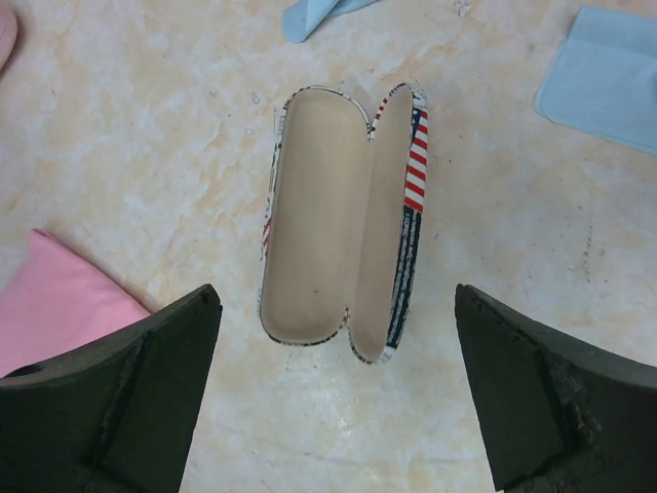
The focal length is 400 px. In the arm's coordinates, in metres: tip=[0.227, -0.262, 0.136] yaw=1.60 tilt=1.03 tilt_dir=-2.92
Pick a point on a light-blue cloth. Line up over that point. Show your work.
Light-blue cloth: at (598, 89)
Spot straight below the gripper: (380, 298)
Error right in the image ≈ 0.123 m
Error up in the image ≈ 0.118 m
Image right, in the arm's axes = (cos(yaw), sin(yaw)) = (cos(1.60), sin(1.60)) = (-0.029, 1.000)
Image up, in the arm's axes = (-sin(yaw), cos(yaw)) = (-1.000, -0.029)
Move = error right · image right + error up · image up = 0.123 · (-0.029, 1.000) + 0.118 · (-1.000, -0.029) = (-0.122, 0.120) m
New position = tip + move = (0.227, -0.262) + (-0.122, 0.120) = (0.105, -0.142) m
Distance to move = √((-0.122)² + 0.120²) = 0.171 m
Lined up already (within 0.02 m)? 0.171 ≥ 0.02, so no
